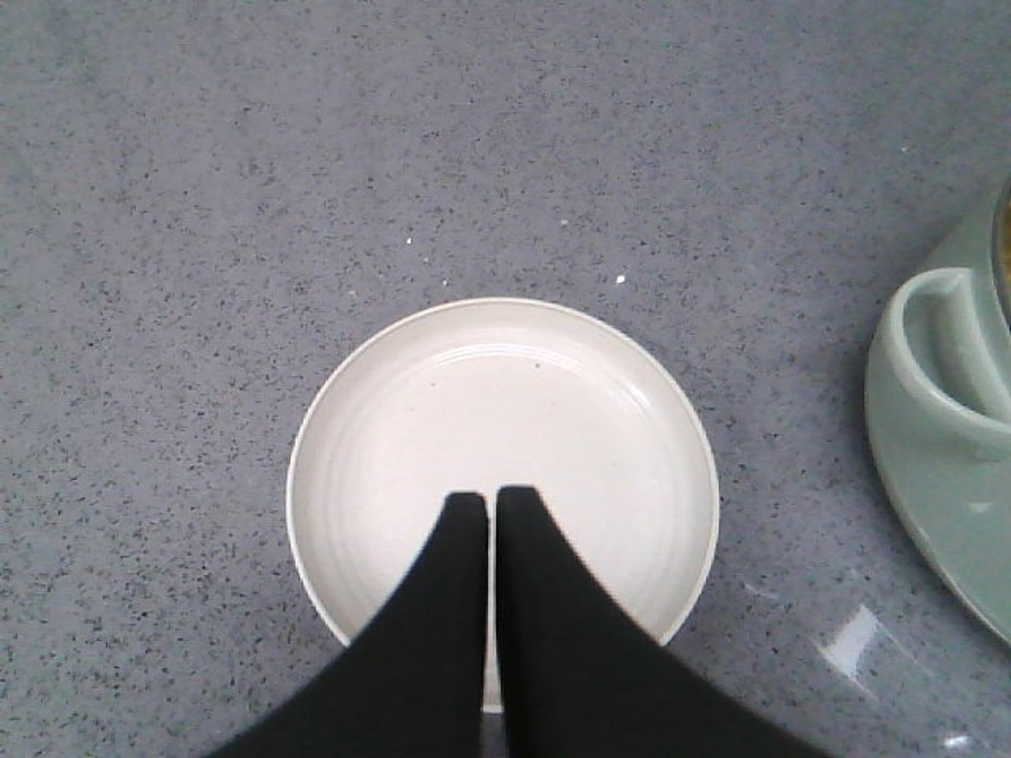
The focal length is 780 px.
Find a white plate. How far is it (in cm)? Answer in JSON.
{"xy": [479, 395], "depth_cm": 40.0}
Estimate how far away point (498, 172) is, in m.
0.491
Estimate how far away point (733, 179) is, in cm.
49.0
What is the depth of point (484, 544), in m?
0.099
